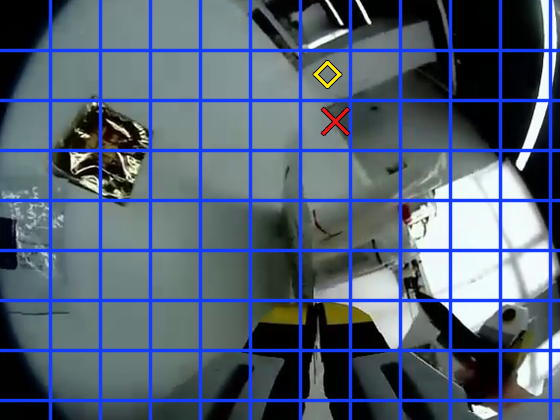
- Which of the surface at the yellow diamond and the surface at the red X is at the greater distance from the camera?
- the surface at the red X
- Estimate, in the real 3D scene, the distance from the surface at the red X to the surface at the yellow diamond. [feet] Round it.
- approx. 3 ft
